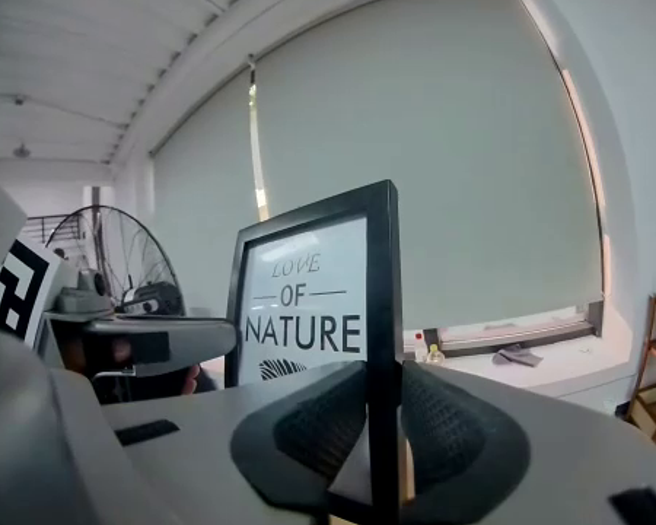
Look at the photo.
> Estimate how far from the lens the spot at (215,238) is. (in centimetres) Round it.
187cm.
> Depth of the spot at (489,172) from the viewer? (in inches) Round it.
33in.
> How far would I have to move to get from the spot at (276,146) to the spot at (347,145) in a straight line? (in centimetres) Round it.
54cm.
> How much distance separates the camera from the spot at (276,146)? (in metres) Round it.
1.43m.
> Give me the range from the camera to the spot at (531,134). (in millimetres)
693mm.
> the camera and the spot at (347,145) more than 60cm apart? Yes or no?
Yes.
